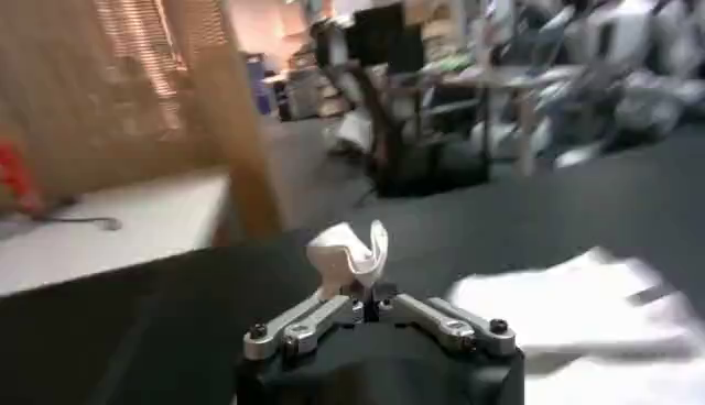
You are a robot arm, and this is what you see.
[request] camera to the shirt seen at (595, 320) distance pls
(Unit: feet) Round it. Don't use digits.
[reply] One foot.
[request] Please estimate how far the shirt seen at (595, 320) lies from pixel (311, 144). (Unit: feet) Round it. Don't use digits.
[reply] Fifteen feet.
[request] please estimate depth for pixel (528, 206)
(Unit: feet) Round it. Don't use digits.
[reply] Two feet.
[request] Quick check: how far is pixel (214, 170) from pixel (528, 206), in feet? Round it. Don't use digits.
[reply] Three feet.
[request] Quick one: depth of pixel (277, 45), in feet? Round it. Don't use digits.
[reply] Twenty-one feet.
[request] Distance from camera to pixel (355, 159): does it exceed 20 feet?
[reply] No.
